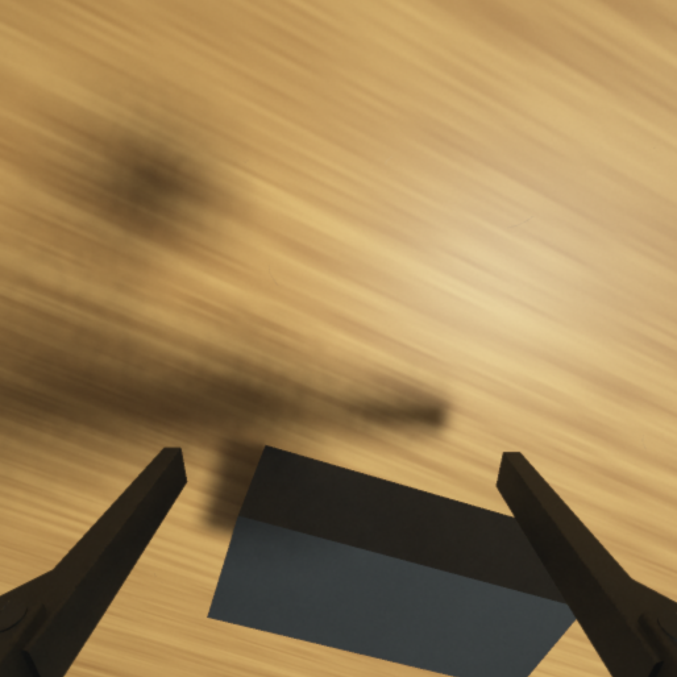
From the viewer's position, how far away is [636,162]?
0.107 metres

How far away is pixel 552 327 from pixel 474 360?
3.2 centimetres

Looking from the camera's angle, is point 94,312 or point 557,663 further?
point 557,663

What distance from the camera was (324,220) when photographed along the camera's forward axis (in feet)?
0.377

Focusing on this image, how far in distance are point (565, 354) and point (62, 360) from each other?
8.19 inches

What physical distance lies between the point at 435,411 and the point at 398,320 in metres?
0.044

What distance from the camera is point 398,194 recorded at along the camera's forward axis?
0.367 ft

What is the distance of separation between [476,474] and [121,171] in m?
0.189

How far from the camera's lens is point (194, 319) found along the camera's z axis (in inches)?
4.99

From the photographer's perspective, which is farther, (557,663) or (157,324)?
(557,663)

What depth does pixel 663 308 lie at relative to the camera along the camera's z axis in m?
0.122

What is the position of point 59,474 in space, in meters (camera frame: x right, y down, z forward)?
(-0.133, 0.065, 0.151)

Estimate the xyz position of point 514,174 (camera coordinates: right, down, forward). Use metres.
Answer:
(0.061, -0.057, 0.109)

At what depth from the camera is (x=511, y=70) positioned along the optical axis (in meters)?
0.100

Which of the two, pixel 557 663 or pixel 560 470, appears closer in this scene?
pixel 560 470

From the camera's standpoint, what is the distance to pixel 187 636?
18.4cm

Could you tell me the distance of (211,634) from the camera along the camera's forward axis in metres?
0.183
